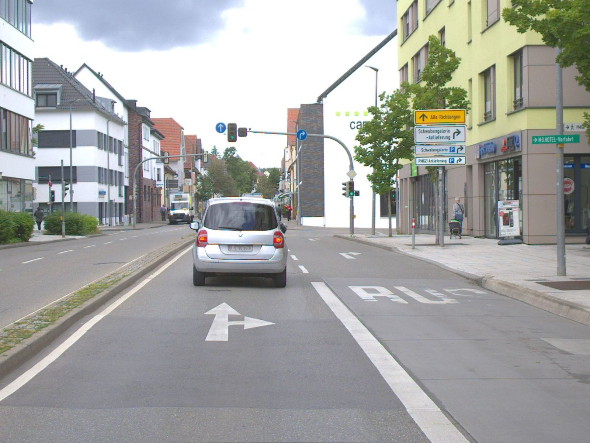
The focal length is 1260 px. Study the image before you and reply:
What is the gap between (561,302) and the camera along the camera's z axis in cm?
1793

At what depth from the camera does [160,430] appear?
8308 mm

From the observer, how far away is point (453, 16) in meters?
56.5

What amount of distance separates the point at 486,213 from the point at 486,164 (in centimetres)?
184

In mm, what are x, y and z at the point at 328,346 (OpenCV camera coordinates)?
(356, 1321, 13509)

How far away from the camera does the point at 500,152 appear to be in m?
44.3

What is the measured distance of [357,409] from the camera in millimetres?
9505

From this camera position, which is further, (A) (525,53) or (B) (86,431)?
(A) (525,53)

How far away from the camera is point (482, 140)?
159 feet

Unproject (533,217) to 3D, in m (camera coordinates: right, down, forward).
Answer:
(7.93, -0.12, 42.22)

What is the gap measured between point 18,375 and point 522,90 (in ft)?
108

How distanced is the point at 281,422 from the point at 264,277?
43.4ft

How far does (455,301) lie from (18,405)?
11222 millimetres

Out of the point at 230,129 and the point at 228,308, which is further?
the point at 230,129

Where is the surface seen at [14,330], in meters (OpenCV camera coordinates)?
(-3.27, 1.26, 14.67)

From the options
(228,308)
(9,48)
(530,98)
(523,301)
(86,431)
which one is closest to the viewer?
(86,431)

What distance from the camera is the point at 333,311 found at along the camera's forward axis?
57.6 feet

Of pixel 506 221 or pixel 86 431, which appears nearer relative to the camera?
pixel 86 431

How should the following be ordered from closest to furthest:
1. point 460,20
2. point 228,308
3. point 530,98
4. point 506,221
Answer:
point 228,308 → point 530,98 → point 506,221 → point 460,20

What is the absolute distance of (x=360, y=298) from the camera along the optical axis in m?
19.9

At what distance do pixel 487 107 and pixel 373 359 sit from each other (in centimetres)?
3650

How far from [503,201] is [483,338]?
33.6 m

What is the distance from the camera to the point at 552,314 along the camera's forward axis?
17717 mm
